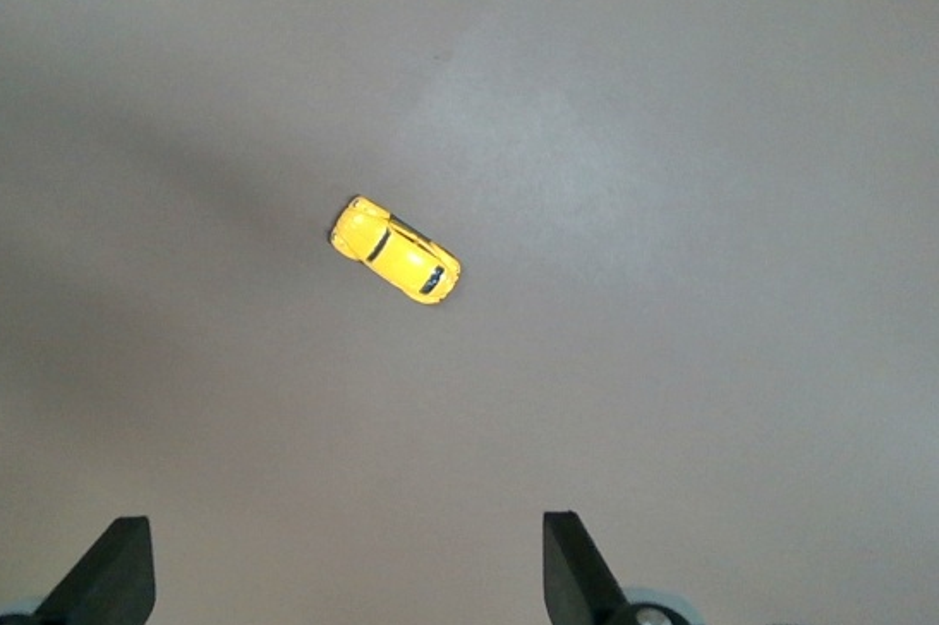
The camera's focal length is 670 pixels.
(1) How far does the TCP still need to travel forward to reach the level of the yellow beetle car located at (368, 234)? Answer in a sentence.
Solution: To be level with the yellow beetle car located at (368, 234), the gripper must still advance 34.0 cm.
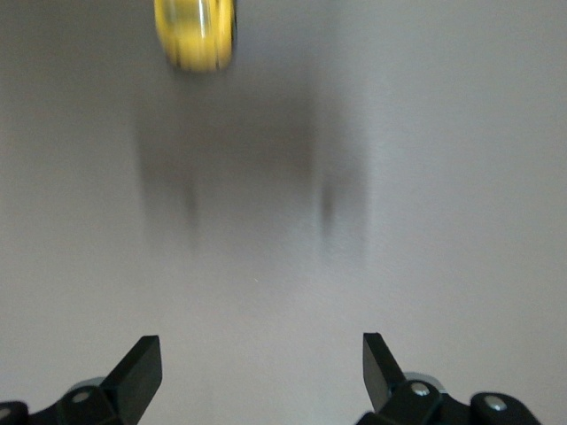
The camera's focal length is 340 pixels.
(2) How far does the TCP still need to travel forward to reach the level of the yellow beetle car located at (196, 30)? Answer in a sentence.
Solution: To be level with the yellow beetle car located at (196, 30), the gripper must still advance 4.3 cm.
